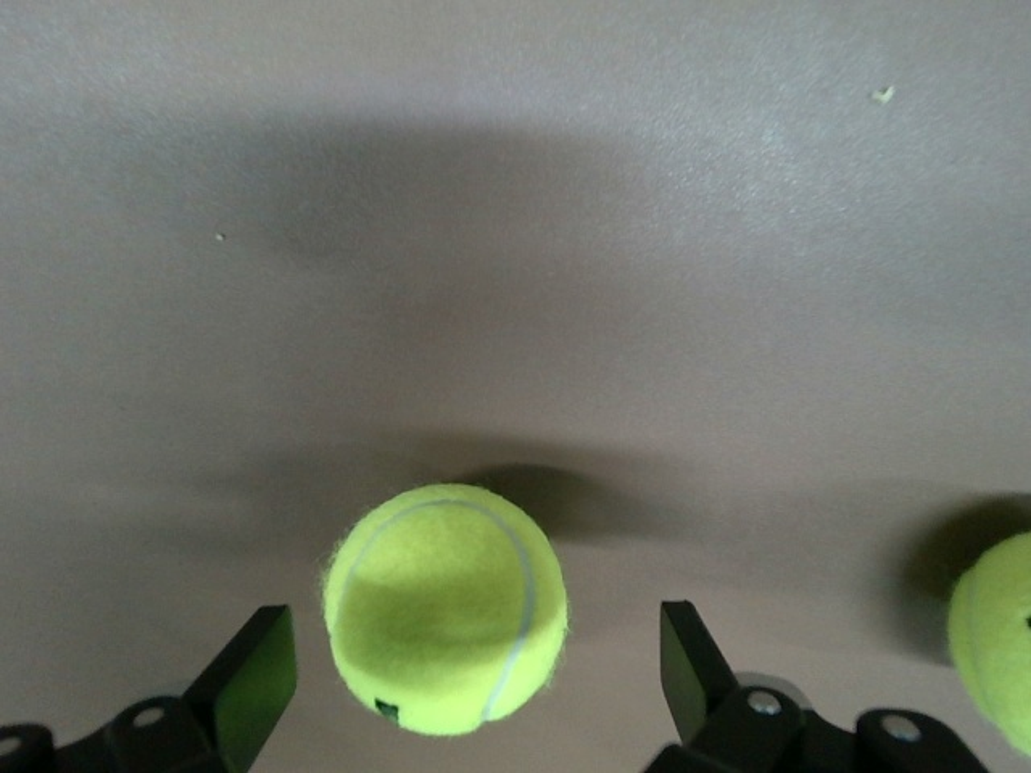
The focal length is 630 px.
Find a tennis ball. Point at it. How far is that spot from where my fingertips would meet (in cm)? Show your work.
Where the fingertips would meet: pixel (478, 615), depth ≈ 16.4 cm
Tennis ball: pixel (445, 611), depth ≈ 14.9 cm
Forward = object depth − fingertip depth = 14.9 − 16.4 = -1.5 cm
Right of the fingertips ≈ -0.7 cm
Down from the fingertips ≈ -0.6 cm
Total distance = √(forward² + right² + down²) = √((-1.5)² + (-0.7)² + (-0.6)²) = 1.8 cm
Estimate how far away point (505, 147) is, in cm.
16.6
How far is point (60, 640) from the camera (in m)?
0.233
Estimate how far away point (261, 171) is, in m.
0.172
